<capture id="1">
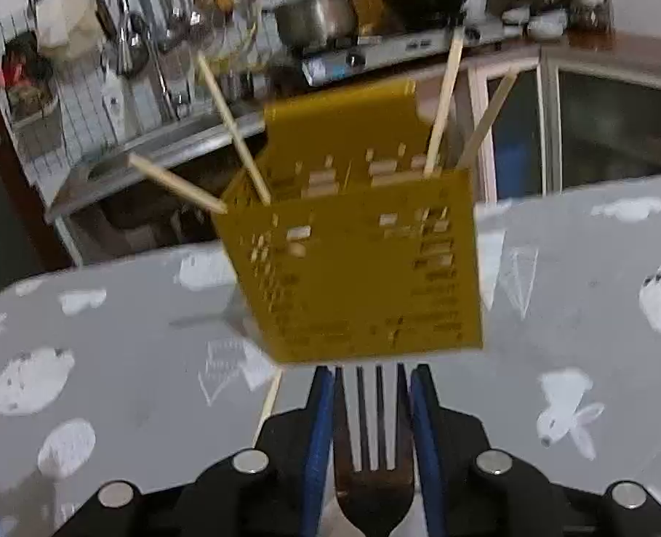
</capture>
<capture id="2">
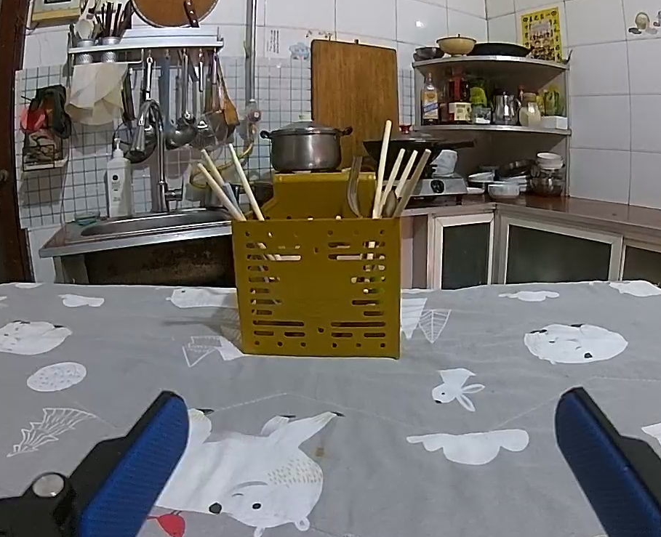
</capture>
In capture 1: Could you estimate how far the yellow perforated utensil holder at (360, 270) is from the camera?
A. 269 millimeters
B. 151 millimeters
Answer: A
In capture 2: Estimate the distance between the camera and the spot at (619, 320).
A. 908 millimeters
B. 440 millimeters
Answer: B
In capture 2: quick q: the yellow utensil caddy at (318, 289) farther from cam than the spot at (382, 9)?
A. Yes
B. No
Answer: B
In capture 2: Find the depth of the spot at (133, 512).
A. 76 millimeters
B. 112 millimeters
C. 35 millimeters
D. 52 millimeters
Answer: A
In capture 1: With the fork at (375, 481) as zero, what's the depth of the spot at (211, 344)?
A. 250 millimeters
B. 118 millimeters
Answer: A
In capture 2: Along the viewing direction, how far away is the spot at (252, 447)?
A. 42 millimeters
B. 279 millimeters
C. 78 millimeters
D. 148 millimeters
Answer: B
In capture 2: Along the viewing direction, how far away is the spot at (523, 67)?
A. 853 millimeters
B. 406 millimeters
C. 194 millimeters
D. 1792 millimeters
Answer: D
